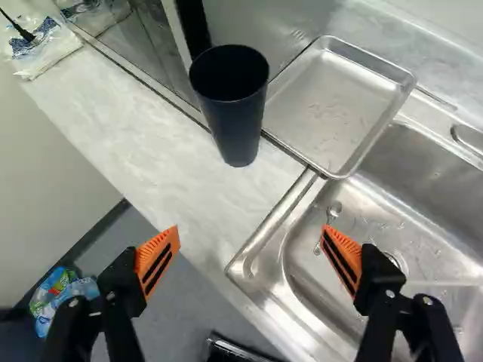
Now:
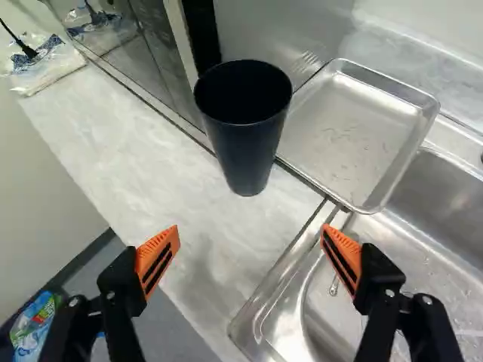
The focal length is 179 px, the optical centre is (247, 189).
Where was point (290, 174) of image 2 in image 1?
[276, 147]
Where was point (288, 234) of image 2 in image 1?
[274, 197]
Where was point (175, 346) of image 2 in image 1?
[182, 309]
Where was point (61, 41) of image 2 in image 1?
[56, 24]
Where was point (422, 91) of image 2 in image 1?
[400, 67]
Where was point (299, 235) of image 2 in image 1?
[283, 198]
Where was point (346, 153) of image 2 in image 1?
[327, 127]
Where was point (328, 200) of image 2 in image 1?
[309, 169]
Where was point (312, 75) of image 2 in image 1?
[301, 52]
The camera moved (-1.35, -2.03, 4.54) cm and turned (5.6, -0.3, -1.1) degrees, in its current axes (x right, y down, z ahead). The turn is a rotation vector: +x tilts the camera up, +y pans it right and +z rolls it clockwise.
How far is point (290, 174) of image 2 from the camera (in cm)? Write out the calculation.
In image 1: (276, 147)
Lens distortion: small
With the camera's turn undone = (276, 147) rotated by (-5.6, 0.3, 1.1) degrees = (277, 166)
Shift in x = 277 − 290 = -13 px
Pixels from centre = 277 − 247 = 30 px
Depth = (focal length × move right − pixels from centre × move ahead) / shift = (179 × (-1.35) − 30 × 4.54) / (-13) = (-241.65 − 136.2) / (-13) = -377.85 / (-13) = 29.1 cm
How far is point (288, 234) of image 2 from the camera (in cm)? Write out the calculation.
In image 1: (274, 197)
Lens distortion: small
With the camera's turn undone = (274, 197) rotated by (-5.6, 0.3, 1.1) degrees = (275, 215)
Shift in y = 215 − 234 = -19 px
Pixels from centre = 215 − 189 = 26 px
Depth = (focal length × move down − pixels from centre × move ahead) / shift = (179 × (-2.03) − 26 × 4.54) / (-19) = (-363.37 − 118.04) / (-19) = -481.41 / (-19) = 25.3 cm
